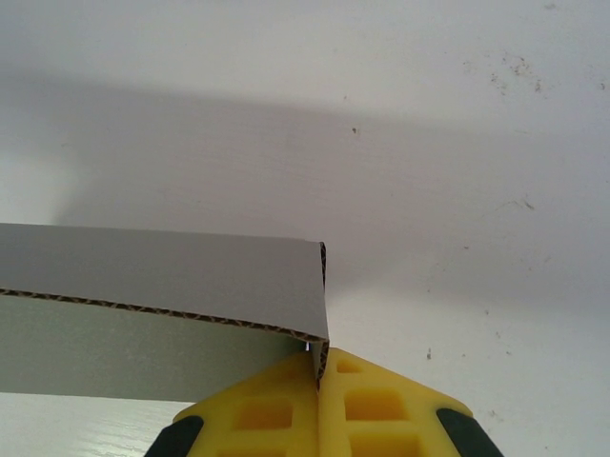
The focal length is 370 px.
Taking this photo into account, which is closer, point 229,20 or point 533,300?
point 533,300

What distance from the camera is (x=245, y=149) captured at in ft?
0.690

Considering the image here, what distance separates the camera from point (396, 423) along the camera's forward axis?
0.062 metres

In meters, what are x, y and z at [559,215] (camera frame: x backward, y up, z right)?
(-0.196, 0.007, 0.134)

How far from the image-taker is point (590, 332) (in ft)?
0.608

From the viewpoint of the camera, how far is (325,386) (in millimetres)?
73

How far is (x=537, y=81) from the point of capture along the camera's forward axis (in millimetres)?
209

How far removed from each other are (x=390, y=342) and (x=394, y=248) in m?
0.048

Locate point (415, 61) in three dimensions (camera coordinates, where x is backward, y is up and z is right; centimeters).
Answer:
(-21.4, 9.7, 6.3)

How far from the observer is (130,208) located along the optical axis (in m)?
0.208

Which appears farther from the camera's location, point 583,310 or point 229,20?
point 229,20

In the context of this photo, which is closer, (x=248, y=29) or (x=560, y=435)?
(x=560, y=435)

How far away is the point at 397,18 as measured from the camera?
0.219 meters

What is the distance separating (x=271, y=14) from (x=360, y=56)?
0.200ft

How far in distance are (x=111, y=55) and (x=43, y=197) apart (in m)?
0.094

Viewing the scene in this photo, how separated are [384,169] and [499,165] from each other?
0.206ft

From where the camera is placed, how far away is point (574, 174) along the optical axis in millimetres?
199
